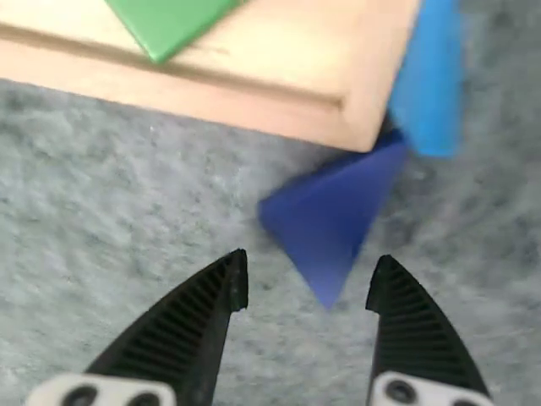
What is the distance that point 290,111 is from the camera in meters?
0.101

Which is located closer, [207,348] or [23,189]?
[207,348]

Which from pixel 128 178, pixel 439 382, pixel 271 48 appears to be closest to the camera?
pixel 439 382

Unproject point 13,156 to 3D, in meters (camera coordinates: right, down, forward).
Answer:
(-0.082, -0.015, 0.118)

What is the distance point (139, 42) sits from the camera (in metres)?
0.094

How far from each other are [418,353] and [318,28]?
8.1 centimetres

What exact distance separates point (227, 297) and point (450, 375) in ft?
0.199

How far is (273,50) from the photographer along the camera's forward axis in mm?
99

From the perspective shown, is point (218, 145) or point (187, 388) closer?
point (187, 388)

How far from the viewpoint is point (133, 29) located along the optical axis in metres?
0.092

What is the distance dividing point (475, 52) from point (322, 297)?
8.6 centimetres

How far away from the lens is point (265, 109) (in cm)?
10.2

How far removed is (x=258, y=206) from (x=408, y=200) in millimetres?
48

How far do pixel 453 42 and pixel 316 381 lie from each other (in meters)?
0.136

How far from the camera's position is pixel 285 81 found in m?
0.102

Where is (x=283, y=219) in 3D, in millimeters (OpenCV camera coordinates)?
(2, 5, 115)

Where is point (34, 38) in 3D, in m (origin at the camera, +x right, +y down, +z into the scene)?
(-0.064, -0.043, 0.099)

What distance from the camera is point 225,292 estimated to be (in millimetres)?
110

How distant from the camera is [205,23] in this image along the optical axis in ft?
0.303

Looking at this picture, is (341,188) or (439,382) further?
(341,188)

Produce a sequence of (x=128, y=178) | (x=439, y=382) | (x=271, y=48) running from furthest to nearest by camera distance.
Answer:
1. (x=128, y=178)
2. (x=271, y=48)
3. (x=439, y=382)

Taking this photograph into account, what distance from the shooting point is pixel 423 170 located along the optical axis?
11.6cm

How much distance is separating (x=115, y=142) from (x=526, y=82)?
118 mm
